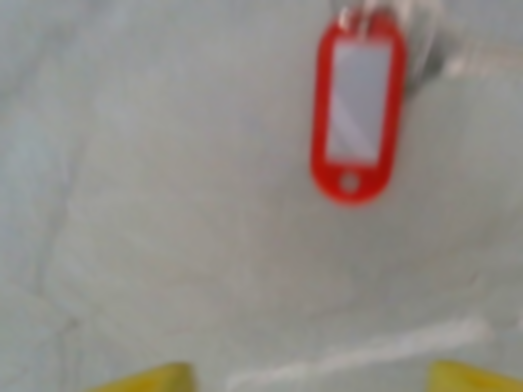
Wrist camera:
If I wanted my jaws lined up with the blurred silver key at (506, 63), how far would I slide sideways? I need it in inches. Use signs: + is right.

+2

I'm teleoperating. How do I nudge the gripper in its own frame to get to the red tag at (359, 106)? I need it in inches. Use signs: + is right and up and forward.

[+1, +2, +2]

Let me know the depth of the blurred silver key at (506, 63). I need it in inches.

4

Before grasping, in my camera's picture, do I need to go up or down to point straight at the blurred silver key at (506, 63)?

up

